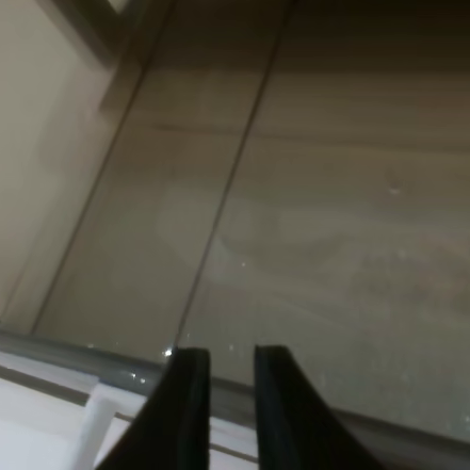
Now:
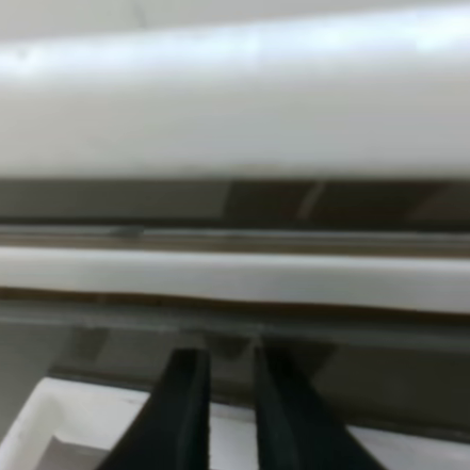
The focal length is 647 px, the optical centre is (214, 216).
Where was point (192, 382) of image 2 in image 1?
on the gripper
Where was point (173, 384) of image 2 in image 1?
on the gripper
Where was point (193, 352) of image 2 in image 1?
on the gripper
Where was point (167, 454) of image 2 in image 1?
on the gripper
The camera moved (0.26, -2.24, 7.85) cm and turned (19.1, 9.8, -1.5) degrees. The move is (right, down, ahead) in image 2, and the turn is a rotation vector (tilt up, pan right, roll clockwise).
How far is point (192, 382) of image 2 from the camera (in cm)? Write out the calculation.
Same point in image 1: it moves with the camera, so can't triangulate
Depth by eye ≈ 10.1 cm
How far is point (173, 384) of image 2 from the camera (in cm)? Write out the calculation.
Same point in image 1: it moves with the camera, so can't triangulate
Depth by eye ≈ 10.0 cm
